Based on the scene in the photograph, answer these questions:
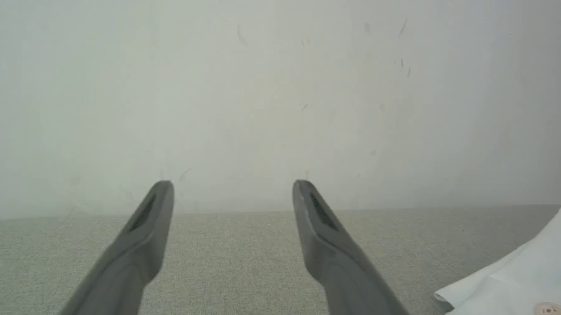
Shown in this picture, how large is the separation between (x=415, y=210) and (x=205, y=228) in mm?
311

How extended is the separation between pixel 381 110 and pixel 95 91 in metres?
0.466

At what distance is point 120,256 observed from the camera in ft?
0.231

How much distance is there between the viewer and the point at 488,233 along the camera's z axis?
437mm

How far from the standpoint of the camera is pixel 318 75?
1.618 ft

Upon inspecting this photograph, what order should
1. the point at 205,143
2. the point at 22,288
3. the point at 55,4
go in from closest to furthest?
the point at 22,288 < the point at 55,4 < the point at 205,143

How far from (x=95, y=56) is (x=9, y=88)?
13.1cm

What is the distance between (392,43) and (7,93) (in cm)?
58.5

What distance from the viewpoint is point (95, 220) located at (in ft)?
1.210

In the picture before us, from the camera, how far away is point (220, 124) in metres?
0.484

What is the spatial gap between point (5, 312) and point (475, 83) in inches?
28.80

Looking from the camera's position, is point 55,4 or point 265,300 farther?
point 55,4

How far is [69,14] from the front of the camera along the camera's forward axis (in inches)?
14.08

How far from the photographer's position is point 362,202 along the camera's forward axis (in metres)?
0.636

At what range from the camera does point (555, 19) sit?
57.2 centimetres

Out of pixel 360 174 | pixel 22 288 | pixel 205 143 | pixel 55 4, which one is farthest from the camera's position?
pixel 360 174

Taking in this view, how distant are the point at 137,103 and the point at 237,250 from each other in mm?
267

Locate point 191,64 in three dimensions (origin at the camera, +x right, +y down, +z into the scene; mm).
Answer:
(-130, -137, 430)

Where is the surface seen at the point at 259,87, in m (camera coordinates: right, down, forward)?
(-0.033, -0.110, 0.475)

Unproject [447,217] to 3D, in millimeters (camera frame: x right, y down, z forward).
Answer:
(237, 86, 468)

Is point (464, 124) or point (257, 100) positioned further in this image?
point (464, 124)

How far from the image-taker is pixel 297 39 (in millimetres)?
458

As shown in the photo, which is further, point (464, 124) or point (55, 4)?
point (464, 124)
